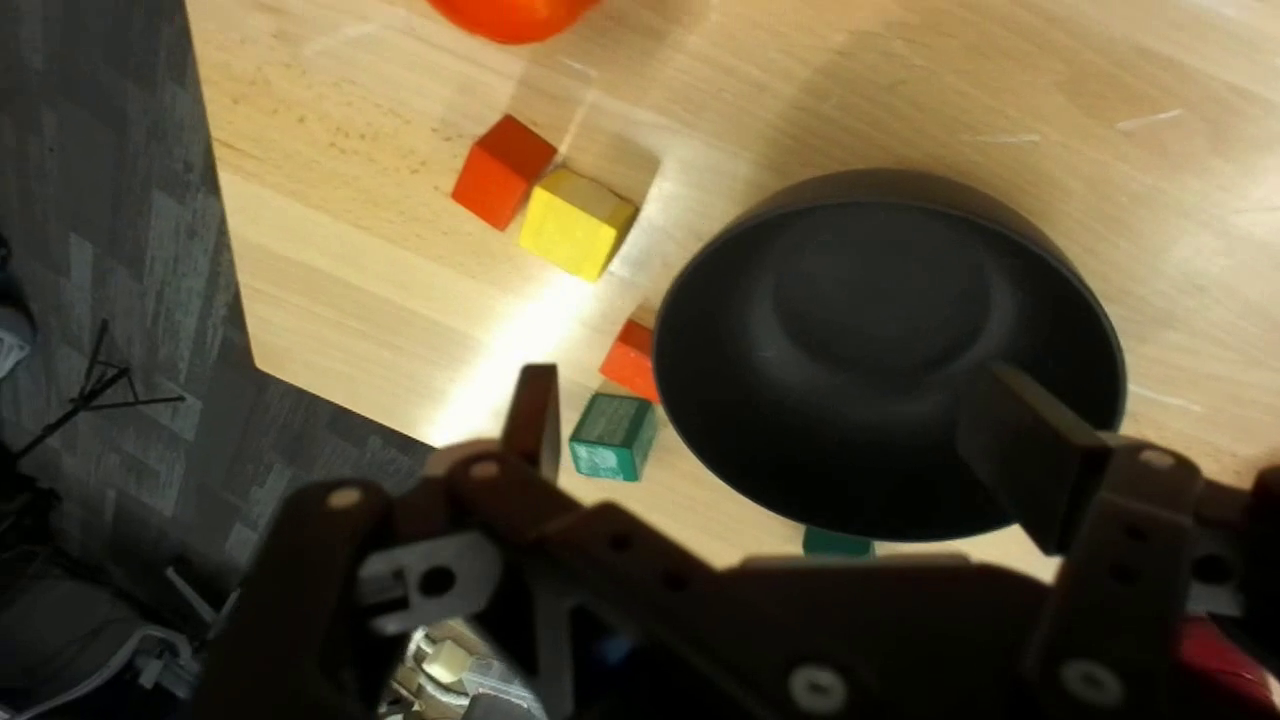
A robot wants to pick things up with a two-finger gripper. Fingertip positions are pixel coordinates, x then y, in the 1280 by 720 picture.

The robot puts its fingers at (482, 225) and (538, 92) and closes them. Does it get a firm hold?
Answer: Yes

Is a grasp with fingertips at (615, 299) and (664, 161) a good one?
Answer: No

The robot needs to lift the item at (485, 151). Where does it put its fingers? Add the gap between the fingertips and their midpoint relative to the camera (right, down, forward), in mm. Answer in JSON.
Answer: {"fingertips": [[474, 129], [637, 248]], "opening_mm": 89, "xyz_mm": [-39, -79, 333]}

